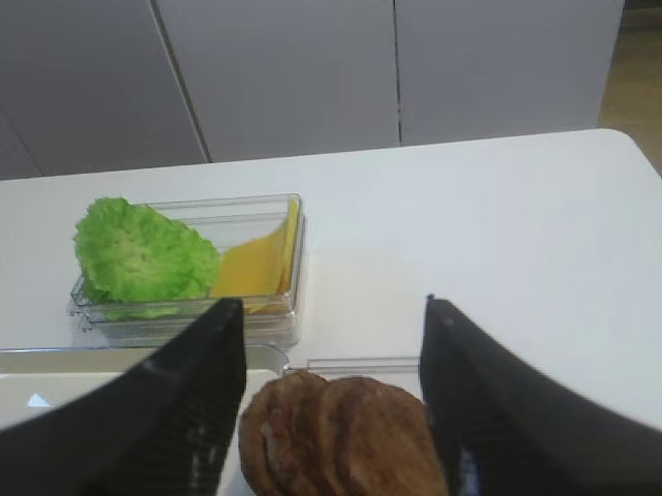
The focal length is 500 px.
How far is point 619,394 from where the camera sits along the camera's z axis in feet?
1.283

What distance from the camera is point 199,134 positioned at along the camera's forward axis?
99.7 cm

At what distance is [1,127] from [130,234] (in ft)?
2.432

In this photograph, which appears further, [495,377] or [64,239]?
[64,239]

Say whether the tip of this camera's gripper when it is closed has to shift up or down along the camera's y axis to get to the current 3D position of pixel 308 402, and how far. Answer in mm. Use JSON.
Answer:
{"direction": "down", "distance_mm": 81}

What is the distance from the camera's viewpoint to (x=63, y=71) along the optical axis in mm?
925

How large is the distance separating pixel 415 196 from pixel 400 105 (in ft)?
1.330

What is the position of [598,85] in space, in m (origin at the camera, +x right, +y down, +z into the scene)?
(0.470, -0.262, 0.905)

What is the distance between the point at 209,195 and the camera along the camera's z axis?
641 mm

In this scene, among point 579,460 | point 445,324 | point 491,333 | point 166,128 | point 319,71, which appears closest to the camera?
point 579,460

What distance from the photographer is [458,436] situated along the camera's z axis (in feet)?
0.300

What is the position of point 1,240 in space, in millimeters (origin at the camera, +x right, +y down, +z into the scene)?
(-407, 10, 624)

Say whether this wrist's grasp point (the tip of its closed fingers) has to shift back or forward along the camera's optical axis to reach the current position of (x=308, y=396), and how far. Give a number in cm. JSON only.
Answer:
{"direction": "forward", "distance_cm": 22.3}

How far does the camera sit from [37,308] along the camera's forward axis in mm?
531

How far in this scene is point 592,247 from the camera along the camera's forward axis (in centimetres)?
50.1

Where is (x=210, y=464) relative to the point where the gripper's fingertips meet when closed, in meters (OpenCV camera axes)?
(-0.023, 0.011, -0.024)

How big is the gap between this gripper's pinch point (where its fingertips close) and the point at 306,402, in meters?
0.235

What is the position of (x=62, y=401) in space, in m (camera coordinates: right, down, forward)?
(-0.236, 0.147, 0.443)

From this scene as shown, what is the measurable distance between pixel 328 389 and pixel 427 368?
0.248 m

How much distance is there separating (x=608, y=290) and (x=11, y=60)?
3.337 feet

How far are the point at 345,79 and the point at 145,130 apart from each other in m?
0.411

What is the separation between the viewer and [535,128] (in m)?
0.965

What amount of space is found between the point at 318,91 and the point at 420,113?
19.9 centimetres

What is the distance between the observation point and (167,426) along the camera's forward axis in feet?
0.230

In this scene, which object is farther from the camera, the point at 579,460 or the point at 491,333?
the point at 491,333

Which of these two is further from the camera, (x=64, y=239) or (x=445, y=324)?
(x=64, y=239)

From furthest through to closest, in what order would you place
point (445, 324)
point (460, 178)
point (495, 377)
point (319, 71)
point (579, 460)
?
point (319, 71), point (460, 178), point (445, 324), point (495, 377), point (579, 460)
